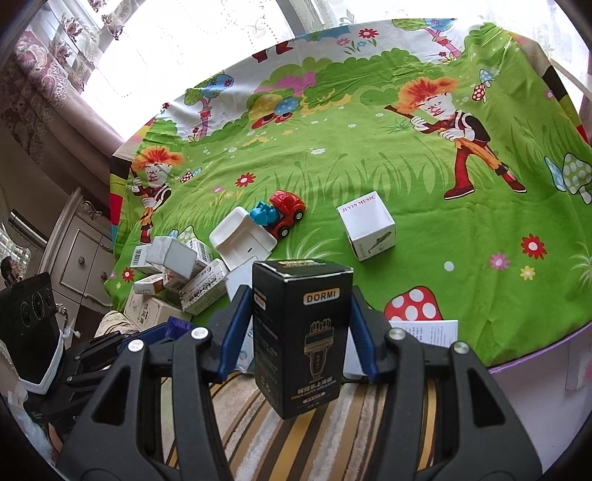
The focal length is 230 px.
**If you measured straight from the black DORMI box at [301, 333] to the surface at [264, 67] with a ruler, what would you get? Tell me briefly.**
Approximately 571 millimeters.

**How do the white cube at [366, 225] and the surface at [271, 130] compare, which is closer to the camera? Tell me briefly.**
Looks like the white cube at [366, 225].

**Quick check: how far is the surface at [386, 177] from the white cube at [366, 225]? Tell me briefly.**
Somewhere around 100 millimeters.

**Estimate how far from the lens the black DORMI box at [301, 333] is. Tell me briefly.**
89 millimeters, roughly.

